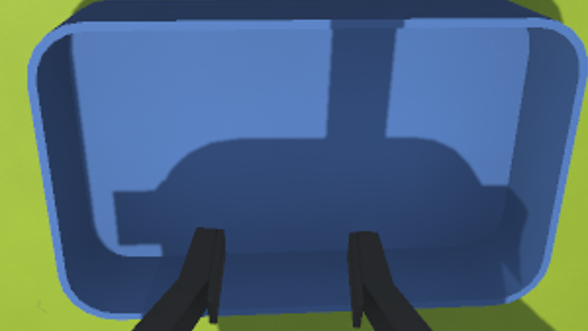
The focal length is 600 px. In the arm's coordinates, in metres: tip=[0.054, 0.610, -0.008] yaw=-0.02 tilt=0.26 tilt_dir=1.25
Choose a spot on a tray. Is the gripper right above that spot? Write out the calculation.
Tray: pixel (304, 145)
Where the gripper would land: (276, 164)
Offset right in the picture ≈ 0.010 m
Offset up in the picture ≈ 0.007 m
Picture right, in the arm's axes = (cos(yaw), sin(yaw)) = (cos(-0.02), sin(-0.02)) = (1.000, -0.020)
Picture up, in the arm's axes = (-sin(yaw), cos(yaw)) = (0.020, 1.000)
Move = offset right * picture right + offset up * picture up = 0.010 * (1.000, -0.020) + 0.007 * (0.020, 1.000) = (0.010, 0.007) m
New position = tip + move = (0.054, 0.610) + (0.010, 0.007) = (0.064, 0.617) m
Length of the move = sqrt(0.010^2 + 0.007^2) = 0.012 m
Lined up (within 0.02 m)? 0.012 < 0.02, so yes
